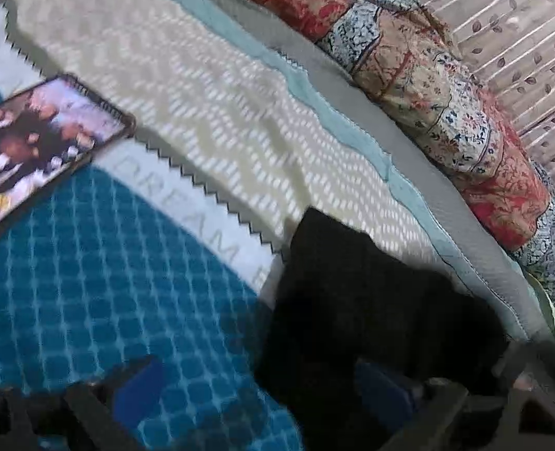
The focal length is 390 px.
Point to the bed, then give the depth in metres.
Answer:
[56,288], 0.144 metres

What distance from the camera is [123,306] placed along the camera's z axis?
157 mm

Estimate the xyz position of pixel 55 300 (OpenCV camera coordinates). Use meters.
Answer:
(-0.092, 0.029, 0.141)

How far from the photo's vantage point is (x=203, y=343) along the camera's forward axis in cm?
17.2

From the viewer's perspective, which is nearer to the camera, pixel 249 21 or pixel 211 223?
pixel 211 223

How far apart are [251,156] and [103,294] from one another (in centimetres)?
17.0

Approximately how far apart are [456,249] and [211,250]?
46.5 centimetres

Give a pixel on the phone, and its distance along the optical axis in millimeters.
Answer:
[5, 168], 157 millimeters

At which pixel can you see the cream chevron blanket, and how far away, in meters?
[232, 122], 0.317 meters

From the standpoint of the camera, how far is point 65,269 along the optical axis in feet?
0.50

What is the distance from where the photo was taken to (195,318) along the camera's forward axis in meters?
0.18

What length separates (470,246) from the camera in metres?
0.62

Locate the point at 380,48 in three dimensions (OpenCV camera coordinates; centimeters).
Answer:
(18.3, -31.8, 62.5)

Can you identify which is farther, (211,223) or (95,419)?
(211,223)

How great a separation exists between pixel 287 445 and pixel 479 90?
100.7 centimetres

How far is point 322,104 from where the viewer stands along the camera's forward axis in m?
0.51

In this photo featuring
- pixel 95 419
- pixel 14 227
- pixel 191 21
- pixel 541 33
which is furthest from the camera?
pixel 541 33

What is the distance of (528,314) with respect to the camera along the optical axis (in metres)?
0.68

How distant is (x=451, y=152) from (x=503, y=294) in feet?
0.93

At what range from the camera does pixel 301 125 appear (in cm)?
41.2
